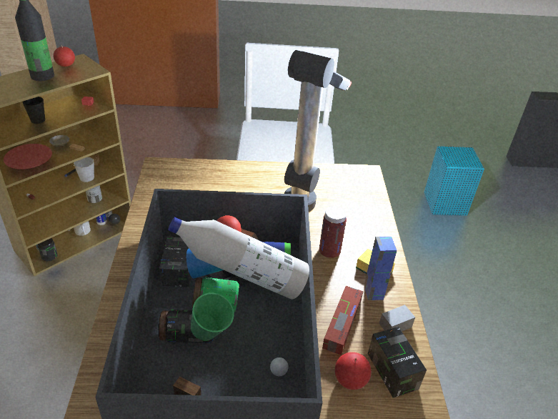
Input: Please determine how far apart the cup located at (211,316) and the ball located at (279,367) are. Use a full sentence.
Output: As the crow flies, the cup located at (211,316) to the ball located at (279,367) is 0.19 m.
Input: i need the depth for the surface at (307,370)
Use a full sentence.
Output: The distance between the camera and the surface at (307,370) comes out to 1.14 m.
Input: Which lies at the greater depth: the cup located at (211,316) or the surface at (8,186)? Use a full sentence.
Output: For the cup located at (211,316) versus the surface at (8,186), the deeper object is the surface at (8,186).
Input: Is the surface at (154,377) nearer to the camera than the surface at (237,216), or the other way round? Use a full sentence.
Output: When the surface at (237,216) and the surface at (154,377) are compared by distance to the camera, the closer is the surface at (154,377).
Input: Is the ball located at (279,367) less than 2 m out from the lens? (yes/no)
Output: Yes
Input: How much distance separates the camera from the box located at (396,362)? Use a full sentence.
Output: In this image, the depth of the box located at (396,362) is roughly 1.14 m.
